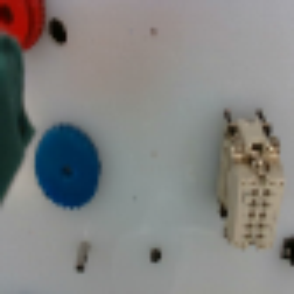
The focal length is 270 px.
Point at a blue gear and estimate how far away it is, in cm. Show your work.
Position in the image: (68, 162)
Opposite edges: (43, 143), (93, 192)
Apparent size = sqrt((93 - 43)**2 + (192 - 143)**2) = 70 px
Actual size ~ 8.0 cm
Distance from the camera = focal length * actual size / apparent size = 270 * 8.0 / 70 = 30.9 cm
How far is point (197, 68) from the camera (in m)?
0.248
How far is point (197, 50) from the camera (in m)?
0.242
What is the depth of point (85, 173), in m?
0.294
